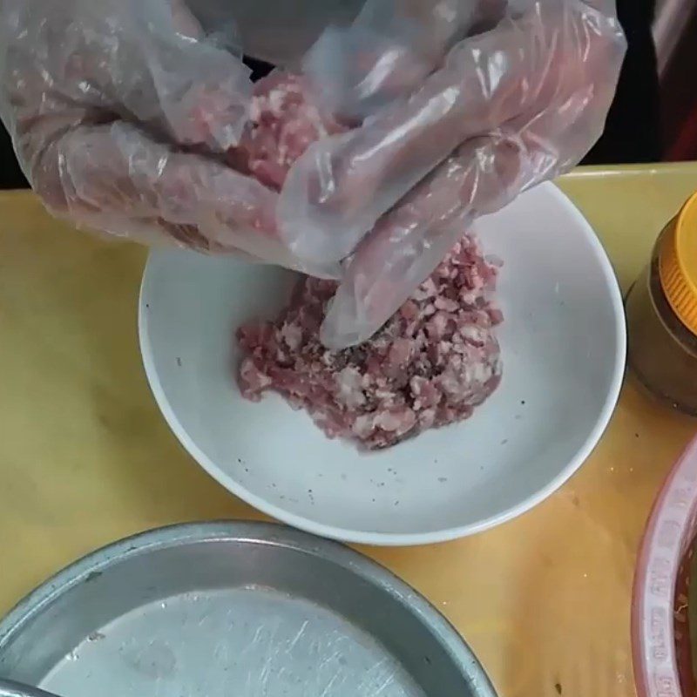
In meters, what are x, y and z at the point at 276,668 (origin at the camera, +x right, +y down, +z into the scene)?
(-0.04, 0.17, 0.56)

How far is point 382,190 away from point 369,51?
63mm

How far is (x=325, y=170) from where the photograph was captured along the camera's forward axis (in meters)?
0.41

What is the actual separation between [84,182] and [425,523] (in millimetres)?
239

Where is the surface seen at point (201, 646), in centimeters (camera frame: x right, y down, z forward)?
(-8, 16, 57)

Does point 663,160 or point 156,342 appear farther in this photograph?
point 663,160

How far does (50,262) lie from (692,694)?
44 cm

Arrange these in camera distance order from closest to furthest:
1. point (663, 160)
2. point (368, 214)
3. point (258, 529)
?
point (368, 214), point (258, 529), point (663, 160)

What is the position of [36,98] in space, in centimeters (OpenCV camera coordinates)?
(-13, -11, 44)

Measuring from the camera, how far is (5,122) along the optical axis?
0.47 meters

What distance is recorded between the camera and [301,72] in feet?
1.46

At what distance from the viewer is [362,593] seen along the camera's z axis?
1.80 feet

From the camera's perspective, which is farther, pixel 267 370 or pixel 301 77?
pixel 267 370

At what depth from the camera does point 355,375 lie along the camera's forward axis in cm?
56

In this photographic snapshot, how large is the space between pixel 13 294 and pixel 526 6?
1.16ft

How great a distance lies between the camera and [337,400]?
22.6 inches

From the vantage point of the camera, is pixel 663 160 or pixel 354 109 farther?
pixel 663 160

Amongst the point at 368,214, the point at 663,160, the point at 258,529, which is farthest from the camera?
the point at 663,160

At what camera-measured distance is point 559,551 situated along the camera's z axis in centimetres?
58

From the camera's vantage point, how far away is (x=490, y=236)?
2.04 feet

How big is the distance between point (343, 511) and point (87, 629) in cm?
16

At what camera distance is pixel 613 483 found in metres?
0.59

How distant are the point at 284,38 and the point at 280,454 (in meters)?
0.23
